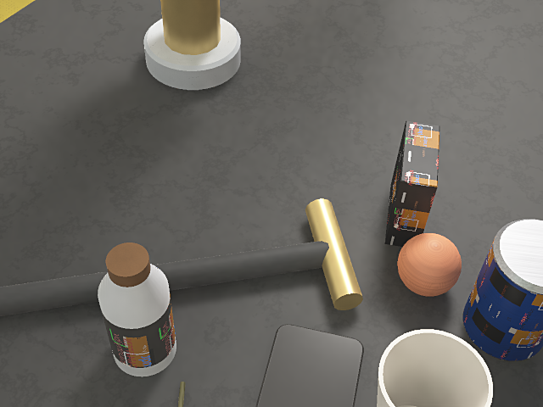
Relative to the camera, the can at (523, 288) sits at a depth of 53.5 cm.
The ball at (429, 264) lies at a distance from the can at (523, 288) of about 9.7 cm.
The camera depth at the spot at (271, 288) is 65.5 cm.
In this image, the spot at (341, 220) is behind the bottle at (137, 311) by roughly 18.4 cm.
The ball at (429, 264) lies at roughly 61.5 cm from the camera.
In this image, the depth of the box at (413, 182) is roughly 62.2 cm.
The camera sees the spot at (427, 207) at a depth of 64.2 cm.
